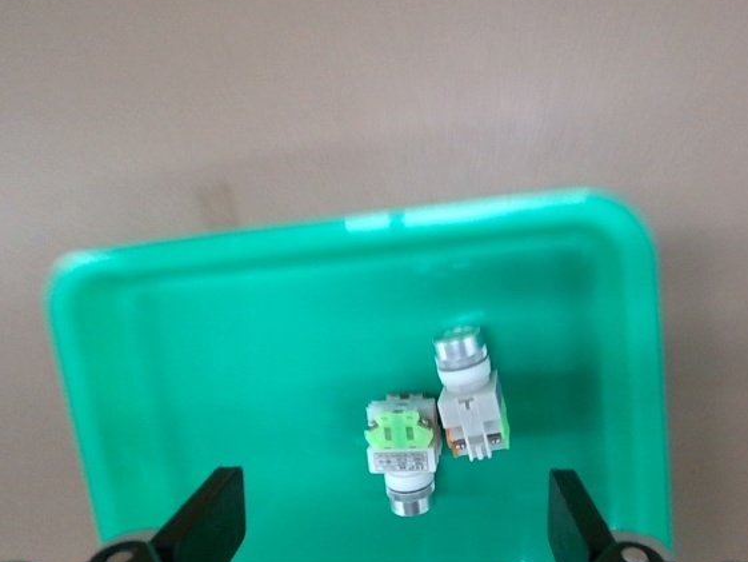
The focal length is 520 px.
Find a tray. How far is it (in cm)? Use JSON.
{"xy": [202, 361], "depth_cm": 32.5}
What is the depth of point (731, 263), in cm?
27.2
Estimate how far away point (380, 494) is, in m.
0.325
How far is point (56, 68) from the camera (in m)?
0.305
